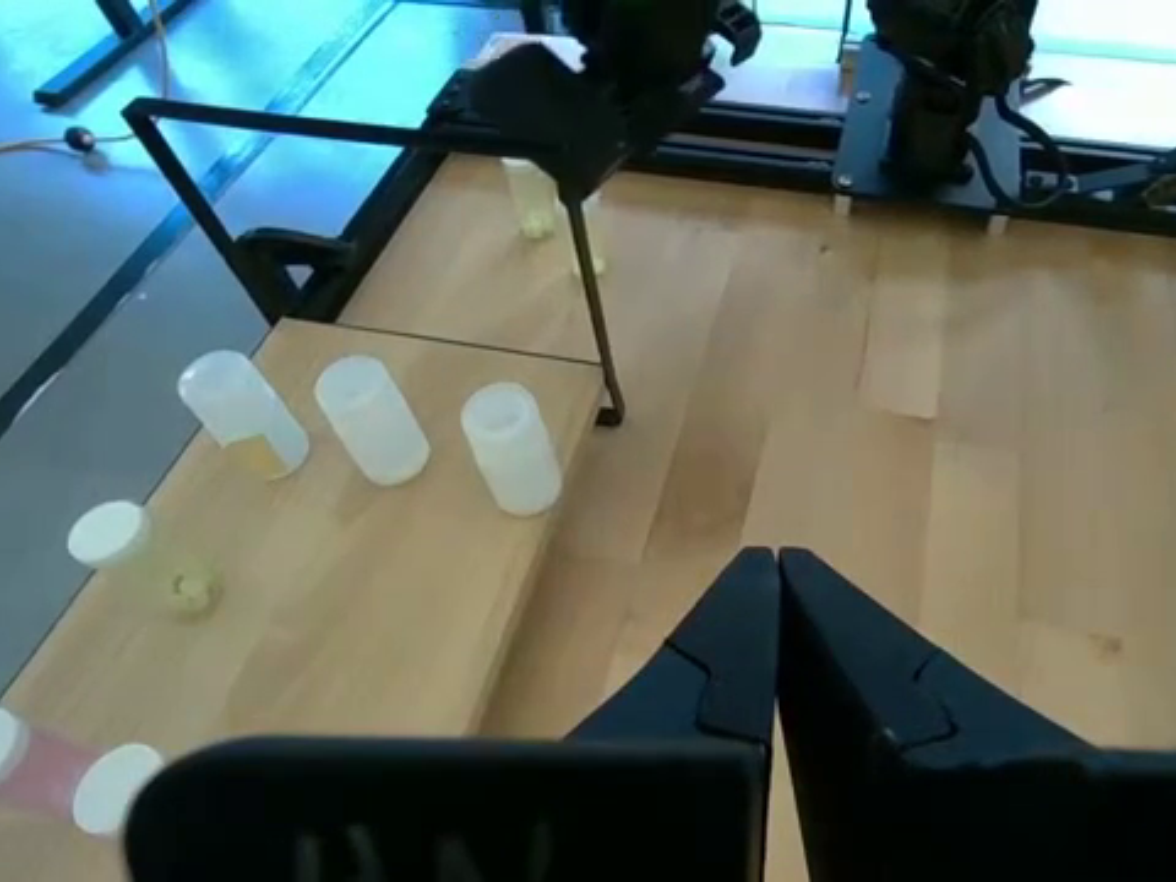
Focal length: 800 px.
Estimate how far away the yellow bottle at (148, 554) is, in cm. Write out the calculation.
Physical size ≈ 6.3 cm
Opposite edges: (79, 518), (216, 589)
Size in the image = √((216 - 79)² + (589 - 518)²) = 154 px
Distance from the camera = focal length × physical size / size in the image = 800 × 6.3 / 154 = 32.7 cm
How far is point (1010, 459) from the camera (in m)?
0.437
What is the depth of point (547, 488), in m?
0.364
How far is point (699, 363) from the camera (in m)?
0.482
